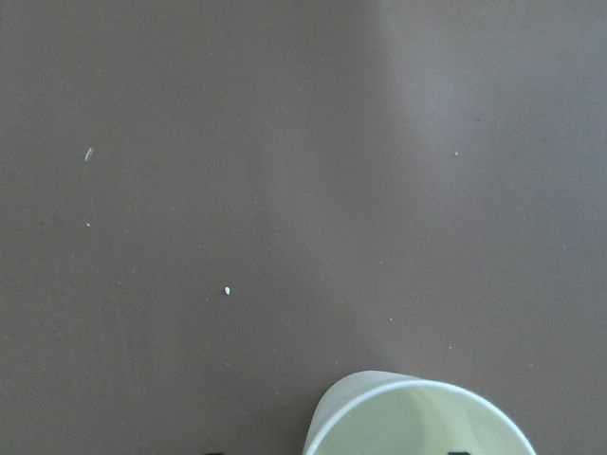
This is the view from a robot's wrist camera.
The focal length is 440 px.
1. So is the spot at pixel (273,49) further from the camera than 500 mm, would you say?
No
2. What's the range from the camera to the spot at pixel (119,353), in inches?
8.2 in or so.
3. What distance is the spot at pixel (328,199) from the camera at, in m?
0.225 m from the camera.
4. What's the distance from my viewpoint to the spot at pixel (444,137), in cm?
Close to 23.3 cm.
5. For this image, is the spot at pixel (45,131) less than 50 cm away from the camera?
Yes
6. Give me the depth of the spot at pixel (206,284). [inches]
8.5 in, roughly.
